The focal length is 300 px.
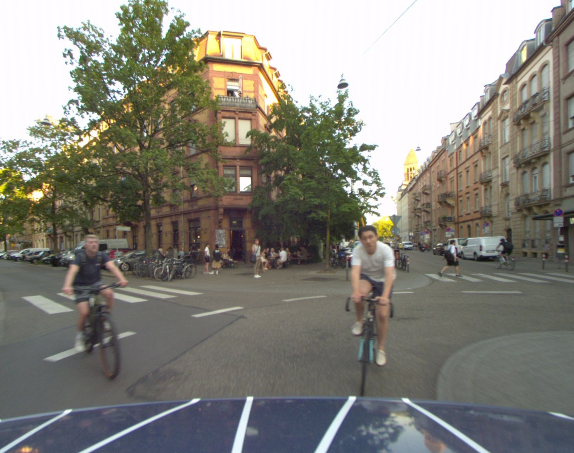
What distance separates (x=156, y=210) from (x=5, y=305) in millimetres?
20449

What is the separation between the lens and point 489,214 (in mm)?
33830

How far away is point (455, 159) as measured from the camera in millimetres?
47201

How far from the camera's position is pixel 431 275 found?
17186 mm

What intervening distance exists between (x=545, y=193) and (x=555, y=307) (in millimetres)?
20233

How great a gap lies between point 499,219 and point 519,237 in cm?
433

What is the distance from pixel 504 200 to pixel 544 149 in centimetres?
711

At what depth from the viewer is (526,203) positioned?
26.1 meters

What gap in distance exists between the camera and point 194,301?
915 cm

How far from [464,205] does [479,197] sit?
15.2 ft

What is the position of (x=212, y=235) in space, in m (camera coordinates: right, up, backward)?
(-6.02, -0.72, -22.64)

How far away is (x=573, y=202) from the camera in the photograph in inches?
858

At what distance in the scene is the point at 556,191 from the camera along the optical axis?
76.4 ft

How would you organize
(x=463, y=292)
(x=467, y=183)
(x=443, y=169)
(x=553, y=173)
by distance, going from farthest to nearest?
(x=443, y=169) > (x=467, y=183) > (x=553, y=173) > (x=463, y=292)

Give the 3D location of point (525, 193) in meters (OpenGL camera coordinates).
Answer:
(19.21, 2.57, -28.03)

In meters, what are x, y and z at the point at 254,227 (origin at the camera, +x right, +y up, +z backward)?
(-2.83, -0.10, -23.59)

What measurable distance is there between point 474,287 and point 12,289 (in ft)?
62.3

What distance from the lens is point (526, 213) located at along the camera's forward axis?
27.5 meters

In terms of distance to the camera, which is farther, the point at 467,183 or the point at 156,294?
the point at 467,183

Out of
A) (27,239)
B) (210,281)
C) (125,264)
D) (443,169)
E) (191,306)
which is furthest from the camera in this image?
(27,239)

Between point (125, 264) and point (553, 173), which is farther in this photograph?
point (553, 173)

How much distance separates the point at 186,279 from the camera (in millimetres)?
14355

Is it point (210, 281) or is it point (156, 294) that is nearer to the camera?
point (156, 294)
